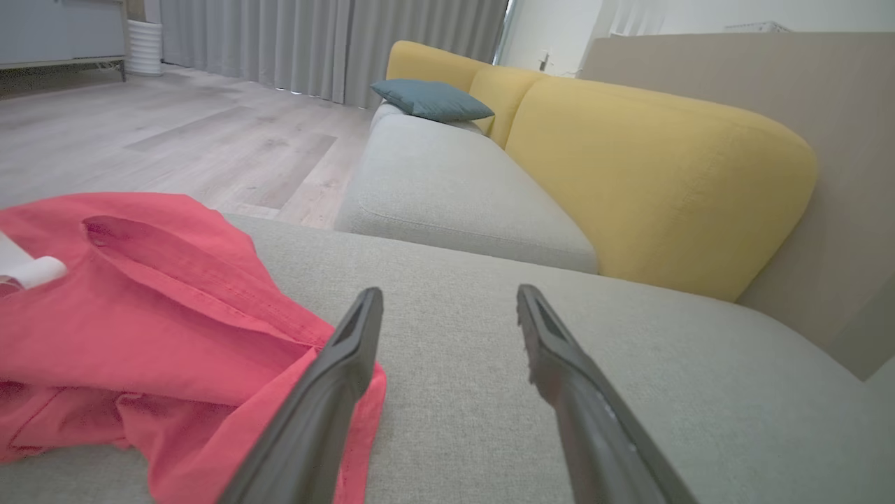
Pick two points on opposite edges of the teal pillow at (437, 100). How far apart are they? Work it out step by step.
Real span ≈ 61.2 cm
Opposite edges: (373, 90), (490, 110)
Apparent span = sqrt((490 - 373)^2 + (110 - 90)^2) = 119 px
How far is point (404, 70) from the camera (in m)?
2.539
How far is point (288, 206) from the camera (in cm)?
125.6
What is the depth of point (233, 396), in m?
0.194
